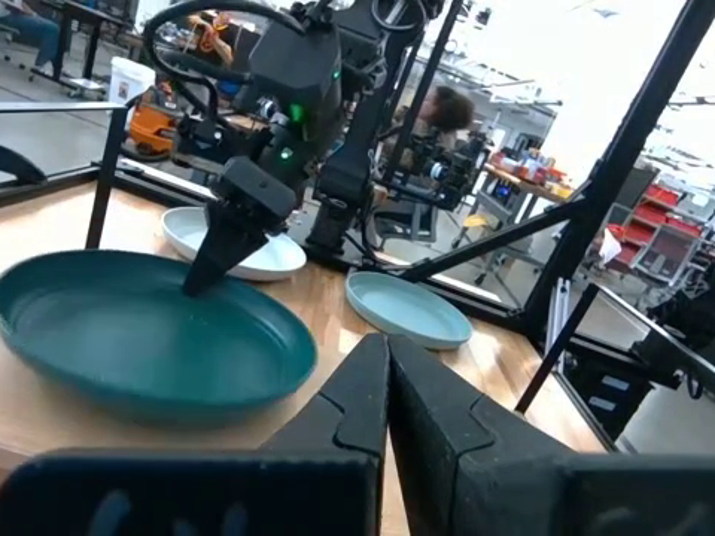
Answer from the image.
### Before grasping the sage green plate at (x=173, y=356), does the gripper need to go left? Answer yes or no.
yes

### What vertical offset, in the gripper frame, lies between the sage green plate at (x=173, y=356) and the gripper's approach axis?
down: 11.0 cm

